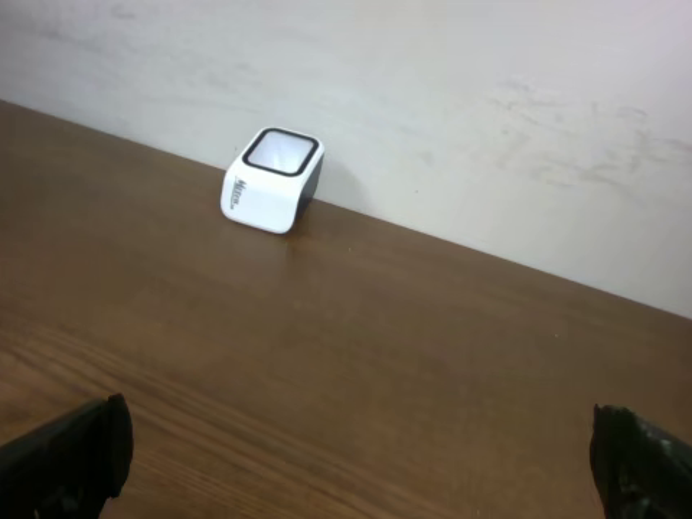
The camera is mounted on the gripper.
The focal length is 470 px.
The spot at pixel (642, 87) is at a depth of 49.7 cm.
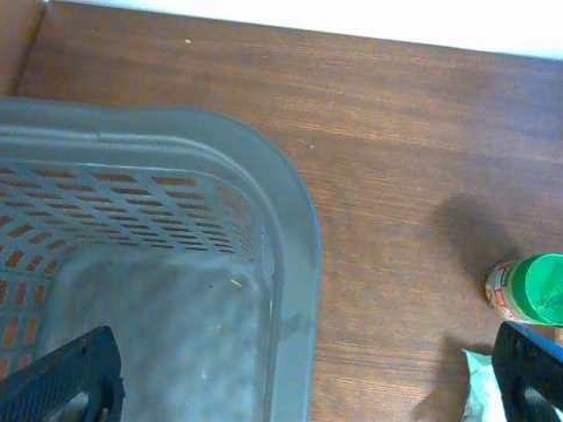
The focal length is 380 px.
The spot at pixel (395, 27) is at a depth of 48.6 cm.
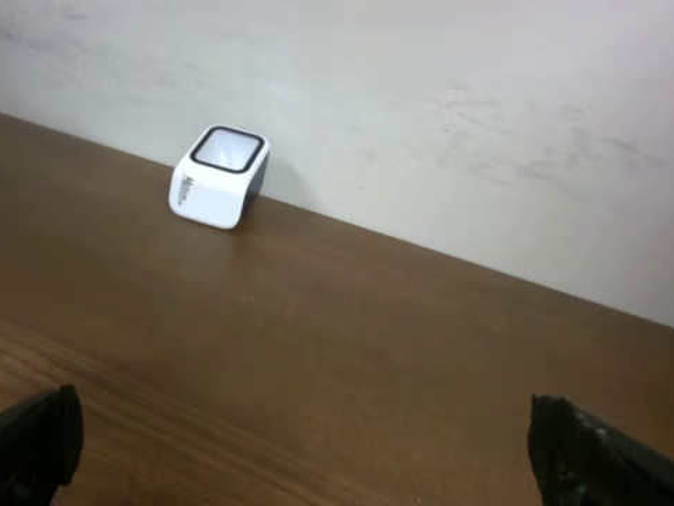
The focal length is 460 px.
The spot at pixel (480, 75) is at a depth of 54.2 cm.
